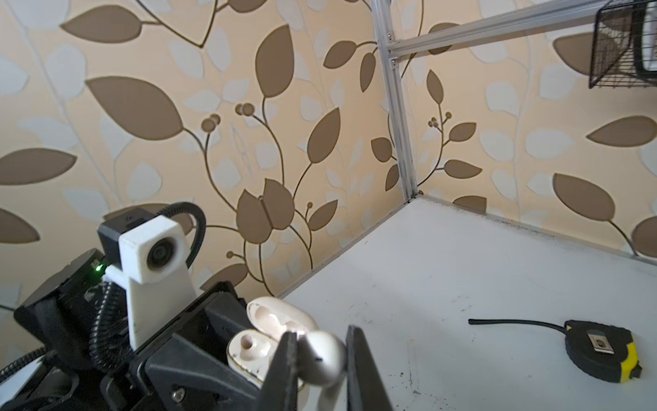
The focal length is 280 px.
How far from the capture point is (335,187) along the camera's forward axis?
796mm

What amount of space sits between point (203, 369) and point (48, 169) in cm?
49.9

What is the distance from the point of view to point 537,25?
1.580 ft

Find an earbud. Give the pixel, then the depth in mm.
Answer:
[324, 360], 96 mm

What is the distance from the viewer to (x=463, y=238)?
69.0 centimetres

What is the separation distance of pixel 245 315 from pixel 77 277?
0.141 meters

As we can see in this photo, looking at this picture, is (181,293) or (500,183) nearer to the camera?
(181,293)

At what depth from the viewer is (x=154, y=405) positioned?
0.608 ft

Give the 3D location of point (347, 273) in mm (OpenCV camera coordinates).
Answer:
(46, 154, 700)

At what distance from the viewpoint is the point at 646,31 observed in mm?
309

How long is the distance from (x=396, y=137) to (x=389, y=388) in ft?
2.078

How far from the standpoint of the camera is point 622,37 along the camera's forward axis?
1.157 feet

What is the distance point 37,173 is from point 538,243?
944 mm

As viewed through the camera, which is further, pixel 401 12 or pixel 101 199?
pixel 401 12

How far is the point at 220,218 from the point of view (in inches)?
24.78

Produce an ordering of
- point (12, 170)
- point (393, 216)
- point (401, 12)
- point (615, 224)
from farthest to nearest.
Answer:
1. point (393, 216)
2. point (401, 12)
3. point (615, 224)
4. point (12, 170)

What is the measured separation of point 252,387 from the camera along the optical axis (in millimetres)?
161

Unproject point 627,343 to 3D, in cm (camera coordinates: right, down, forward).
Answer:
(39.7, 17.1, 39.5)
